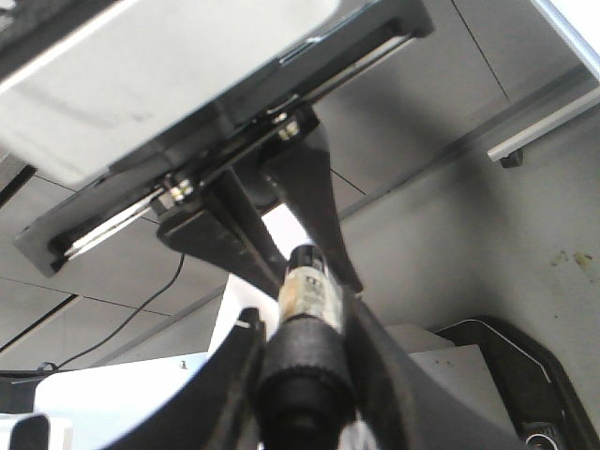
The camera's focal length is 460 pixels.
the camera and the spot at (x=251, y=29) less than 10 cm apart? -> Yep.
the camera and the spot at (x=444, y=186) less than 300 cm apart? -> Yep.
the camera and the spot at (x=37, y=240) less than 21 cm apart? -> Yep.
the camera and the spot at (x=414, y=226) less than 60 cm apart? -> Nope.
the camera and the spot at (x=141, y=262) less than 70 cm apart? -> Nope.
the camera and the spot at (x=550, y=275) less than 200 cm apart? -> Yep.
